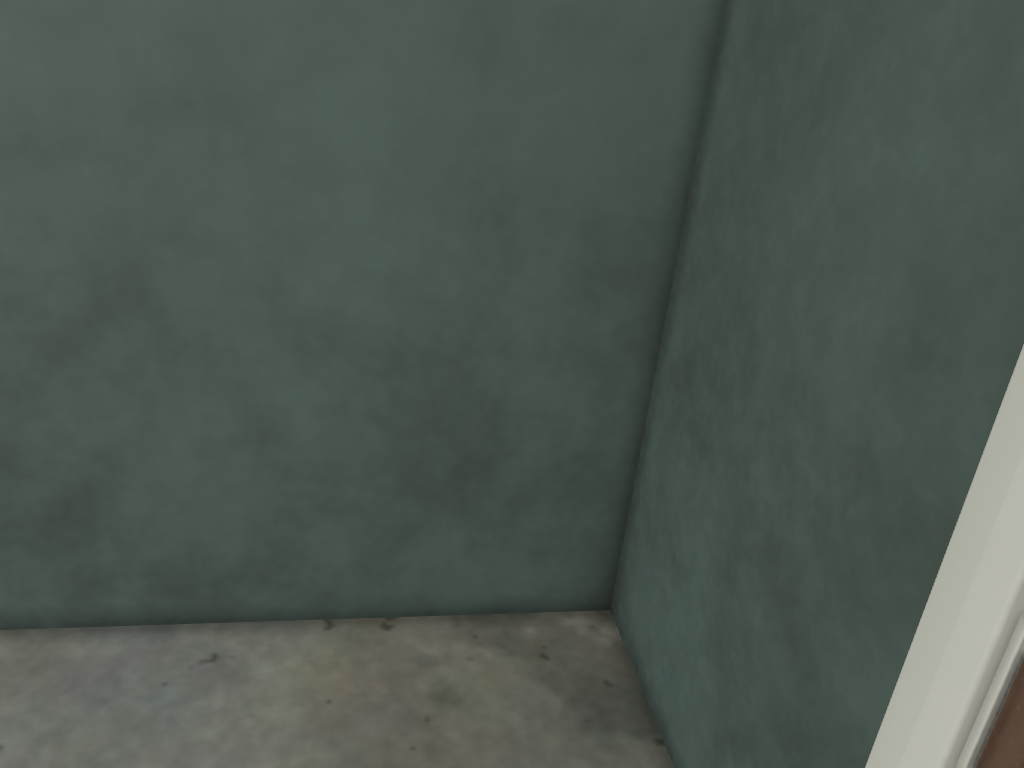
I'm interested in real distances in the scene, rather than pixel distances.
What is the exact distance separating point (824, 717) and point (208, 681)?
0.83 meters

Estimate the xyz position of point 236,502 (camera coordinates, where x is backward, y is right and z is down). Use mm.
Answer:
(-1298, -390, 168)

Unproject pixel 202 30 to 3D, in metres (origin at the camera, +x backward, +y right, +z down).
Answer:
(-1.026, -0.346, -0.395)

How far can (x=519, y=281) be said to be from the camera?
1224 millimetres

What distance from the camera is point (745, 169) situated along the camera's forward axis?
1050 millimetres

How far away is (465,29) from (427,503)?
25.91 inches

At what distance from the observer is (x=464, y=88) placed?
1.10 meters

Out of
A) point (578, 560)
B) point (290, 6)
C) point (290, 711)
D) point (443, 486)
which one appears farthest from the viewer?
point (578, 560)

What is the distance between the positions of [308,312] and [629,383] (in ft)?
1.52

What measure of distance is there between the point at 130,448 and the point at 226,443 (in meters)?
0.12

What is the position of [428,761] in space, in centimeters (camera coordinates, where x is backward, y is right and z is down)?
(-119.2, -10.8, 49.0)

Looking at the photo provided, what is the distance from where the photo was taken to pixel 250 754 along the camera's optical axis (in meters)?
1.17

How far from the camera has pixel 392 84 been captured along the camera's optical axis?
1.09 m

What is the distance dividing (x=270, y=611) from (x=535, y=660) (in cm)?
40.8

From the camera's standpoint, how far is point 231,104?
106.5cm

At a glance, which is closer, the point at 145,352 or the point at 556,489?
the point at 145,352

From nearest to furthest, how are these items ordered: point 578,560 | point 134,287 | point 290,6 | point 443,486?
point 290,6 → point 134,287 → point 443,486 → point 578,560

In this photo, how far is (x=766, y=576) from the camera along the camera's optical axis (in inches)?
38.69

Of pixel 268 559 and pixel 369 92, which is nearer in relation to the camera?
pixel 369 92

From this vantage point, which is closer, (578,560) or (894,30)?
(894,30)

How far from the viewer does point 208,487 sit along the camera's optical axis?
1280mm

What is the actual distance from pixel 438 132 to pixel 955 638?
827 millimetres

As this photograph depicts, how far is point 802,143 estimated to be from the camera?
3.036ft
